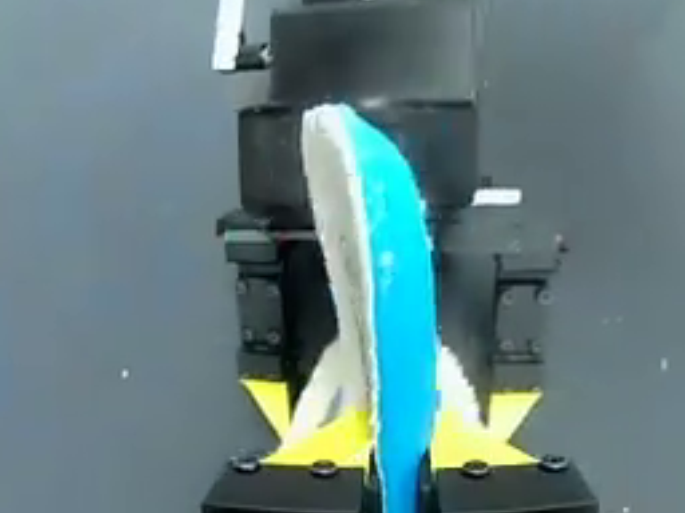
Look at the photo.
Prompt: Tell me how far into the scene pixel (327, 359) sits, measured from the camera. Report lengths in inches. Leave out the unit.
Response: 8.5

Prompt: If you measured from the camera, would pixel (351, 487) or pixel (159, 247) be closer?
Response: pixel (351, 487)

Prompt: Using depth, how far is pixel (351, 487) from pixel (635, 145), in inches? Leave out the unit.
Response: 11.0

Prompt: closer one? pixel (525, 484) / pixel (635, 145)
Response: pixel (525, 484)

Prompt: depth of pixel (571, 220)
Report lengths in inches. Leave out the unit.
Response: 10.8

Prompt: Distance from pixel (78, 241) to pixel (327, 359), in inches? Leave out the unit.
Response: 6.8

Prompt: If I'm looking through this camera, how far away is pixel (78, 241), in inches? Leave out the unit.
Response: 11.8

